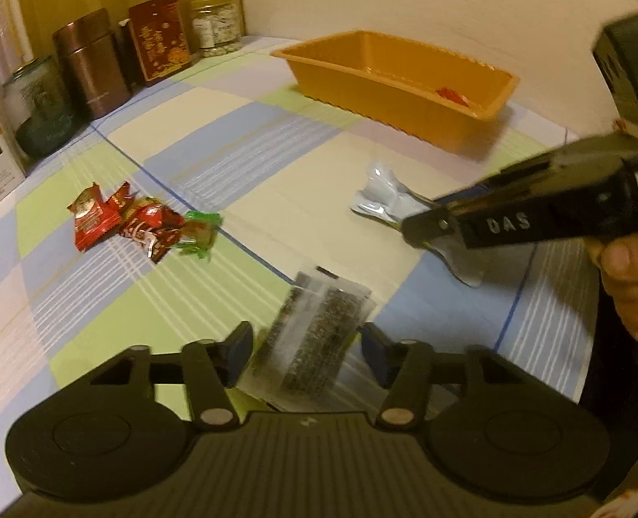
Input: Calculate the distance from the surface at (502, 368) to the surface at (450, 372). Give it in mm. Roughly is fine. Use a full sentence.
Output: A string stretched from the surface at (502, 368) to the surface at (450, 372) would measure 17 millimeters.
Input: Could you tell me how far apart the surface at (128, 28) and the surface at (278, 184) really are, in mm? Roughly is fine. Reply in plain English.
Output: Straight-line distance, the surface at (128, 28) to the surface at (278, 184): 459 millimeters.
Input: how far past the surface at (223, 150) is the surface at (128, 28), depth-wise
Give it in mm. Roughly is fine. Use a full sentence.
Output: The depth of the surface at (128, 28) exceeds that of the surface at (223, 150) by 53 millimeters.
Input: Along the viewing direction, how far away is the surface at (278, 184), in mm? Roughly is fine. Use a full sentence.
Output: In this image, the depth of the surface at (278, 184) is roughly 259 millimeters.
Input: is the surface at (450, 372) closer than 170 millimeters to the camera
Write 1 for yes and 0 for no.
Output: 1
